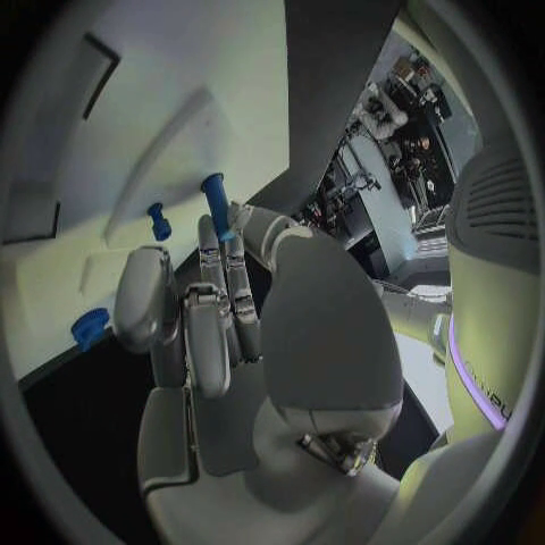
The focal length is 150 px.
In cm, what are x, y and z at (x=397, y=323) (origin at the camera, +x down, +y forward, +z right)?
(11.1, 31.4, 34.4)

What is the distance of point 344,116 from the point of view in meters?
0.153

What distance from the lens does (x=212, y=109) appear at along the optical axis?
6.5cm

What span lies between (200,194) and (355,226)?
147.4cm

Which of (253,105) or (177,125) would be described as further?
(253,105)

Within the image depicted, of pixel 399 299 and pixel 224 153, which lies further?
pixel 399 299

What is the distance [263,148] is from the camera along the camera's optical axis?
131 mm

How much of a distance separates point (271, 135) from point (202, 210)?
9.3cm

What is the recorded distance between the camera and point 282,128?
12.0 centimetres

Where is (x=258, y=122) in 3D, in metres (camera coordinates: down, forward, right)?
(-0.092, 0.096, -0.008)

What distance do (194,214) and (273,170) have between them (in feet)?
0.363

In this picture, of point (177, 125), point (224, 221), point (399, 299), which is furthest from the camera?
point (399, 299)

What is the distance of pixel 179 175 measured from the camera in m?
0.086

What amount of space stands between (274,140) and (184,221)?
0.112 metres

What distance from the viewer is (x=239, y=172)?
0.453 ft

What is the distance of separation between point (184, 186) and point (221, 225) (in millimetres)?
38

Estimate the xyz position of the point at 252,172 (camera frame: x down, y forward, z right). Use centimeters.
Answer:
(-8.8, 15.6, -1.8)

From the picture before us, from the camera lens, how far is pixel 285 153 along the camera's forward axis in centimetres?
16.7

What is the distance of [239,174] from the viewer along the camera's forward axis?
0.465 feet

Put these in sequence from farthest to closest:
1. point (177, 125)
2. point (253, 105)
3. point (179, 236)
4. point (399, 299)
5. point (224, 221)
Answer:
point (399, 299)
point (179, 236)
point (224, 221)
point (253, 105)
point (177, 125)

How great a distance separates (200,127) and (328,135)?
0.199 metres

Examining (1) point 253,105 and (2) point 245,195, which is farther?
(2) point 245,195

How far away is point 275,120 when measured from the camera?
10.6cm
